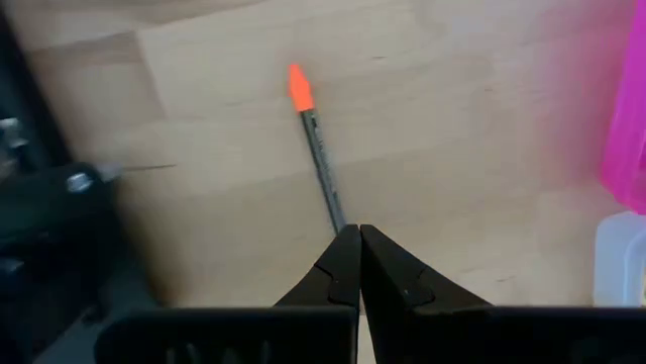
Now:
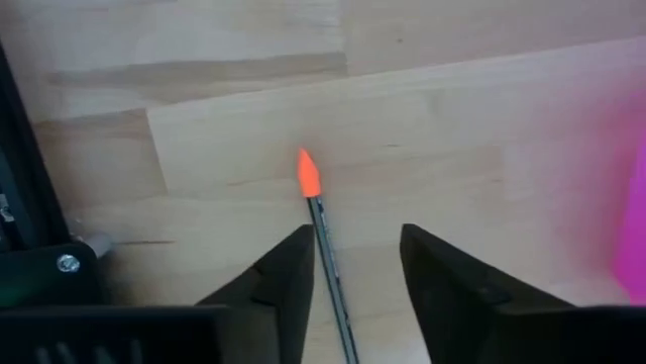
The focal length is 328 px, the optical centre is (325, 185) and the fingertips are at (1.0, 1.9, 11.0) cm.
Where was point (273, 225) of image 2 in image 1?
[270, 144]
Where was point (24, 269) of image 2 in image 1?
[37, 191]
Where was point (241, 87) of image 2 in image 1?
[228, 4]
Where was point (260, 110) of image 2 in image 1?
[249, 27]
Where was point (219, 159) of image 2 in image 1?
[213, 80]
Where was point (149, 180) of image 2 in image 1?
[147, 106]
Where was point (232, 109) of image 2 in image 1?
[221, 28]
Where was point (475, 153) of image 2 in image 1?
[463, 62]
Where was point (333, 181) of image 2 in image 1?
[324, 95]
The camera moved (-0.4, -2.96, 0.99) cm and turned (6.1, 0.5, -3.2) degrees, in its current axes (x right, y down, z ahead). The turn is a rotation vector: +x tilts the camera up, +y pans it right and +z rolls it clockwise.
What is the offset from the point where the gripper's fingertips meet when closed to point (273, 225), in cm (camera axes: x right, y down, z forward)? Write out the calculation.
In image 1: (270, 144)
Lens distortion: small
Without the rotation = (270, 144) rotated by (-6.1, -0.5, 3.2) degrees = (269, 176)
Shift in y = 176 - 225 = -49 px
Pixels from centre = 176 - 185 = -9 px
Depth = (focal length * move down - pixels from centre * move ahead) / shift = (328 * (-2.96) - (-9) * 0.99) / (-49) = (-970.88 - (-8.91)) / (-49) = -961.97 / (-49) = 19.6 cm
Right of the camera = (x - centre x) * depth / focal length = (273 - 325) * 19.6 / 328 = -3.1 cm
Down from the camera = (y - centre y) * depth / focal length = (225 - 185) * 19.6 / 328 = 2.4 cm
From the fingertips = (right, down, depth) - fingertips = (-3.1, 2.4, 19.6) - (1.0, 1.9, 11.0) = (-4.1, 0.5, 8.6) cm
Would the fingertips close on that exact spot? no
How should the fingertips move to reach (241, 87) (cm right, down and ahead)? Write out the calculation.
In image 1: (228, 4)
Lens distortion: small
Without the rotation = (228, 4) rotated by (-6.1, -0.5, 3.2) degrees = (239, 42)
Shift in y = 42 - 87 = -45 px
Pixels from centre = 42 - 185 = -143 px
Depth = (focal length * move down - pixels from centre * move ahead) / shift = (328 * (-2.96) - (-143) * 0.99) / (-45) = (-970.88 - (-141.57)) / (-45) = -829.31 / (-45) = 18.4 cm
Right of the camera = (x - centre x) * depth / focal length = (241 - 325) * 18.4 / 328 = -4.7 cm
Down from the camera = (y - centre y) * depth / focal length = (87 - 185) * 18.4 / 328 = -5.5 cm
From the fingertips = (right, down, depth) - fingertips = (-4.7, -5.5, 18.4) - (1.0, 1.9, 11.0) = (-5.7, -7.4, 7.4) cm
Would the fingertips close on that exact spot? no
